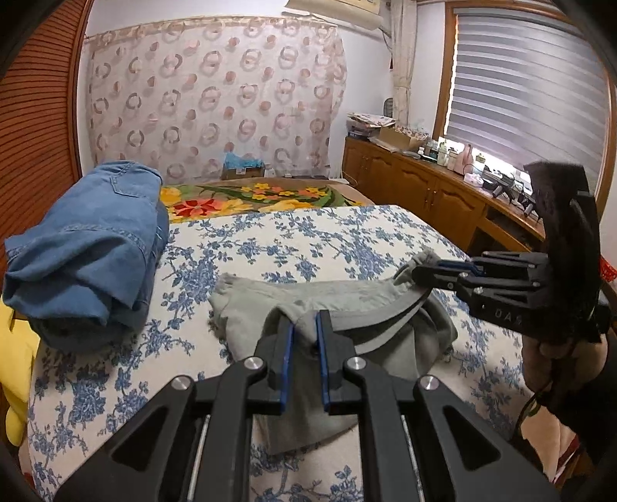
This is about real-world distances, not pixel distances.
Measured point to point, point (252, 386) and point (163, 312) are 20 cm apart.
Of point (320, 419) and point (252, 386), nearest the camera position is point (252, 386).
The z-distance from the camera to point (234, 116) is 165 cm.
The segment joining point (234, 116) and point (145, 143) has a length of 78 cm.
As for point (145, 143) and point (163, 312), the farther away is point (145, 143).
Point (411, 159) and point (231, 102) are 148 cm apart.
